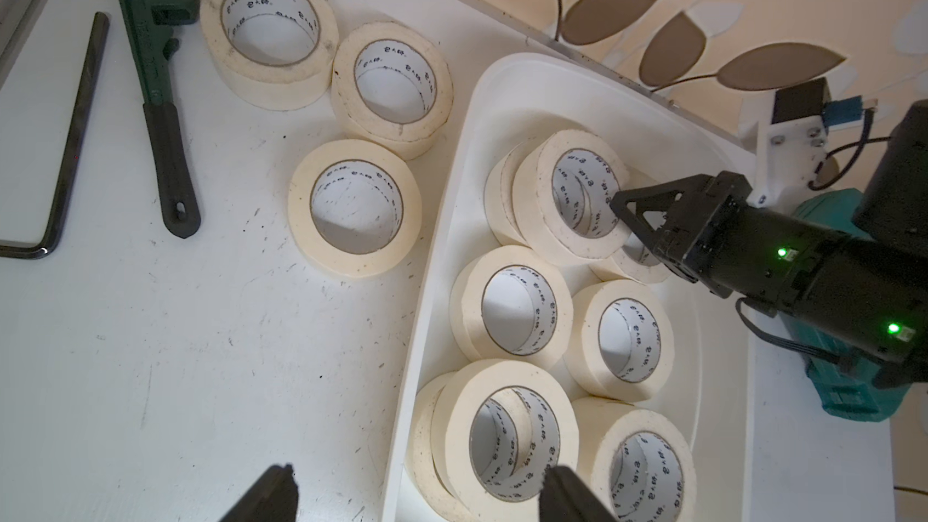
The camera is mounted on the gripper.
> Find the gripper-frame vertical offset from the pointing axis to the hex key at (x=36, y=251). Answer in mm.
20 down
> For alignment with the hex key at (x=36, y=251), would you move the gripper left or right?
left
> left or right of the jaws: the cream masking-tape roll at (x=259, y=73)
left
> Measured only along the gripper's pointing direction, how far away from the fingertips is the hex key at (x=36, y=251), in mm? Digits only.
188
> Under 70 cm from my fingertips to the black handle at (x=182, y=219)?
yes
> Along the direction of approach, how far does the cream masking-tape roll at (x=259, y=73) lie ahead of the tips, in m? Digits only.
0.29
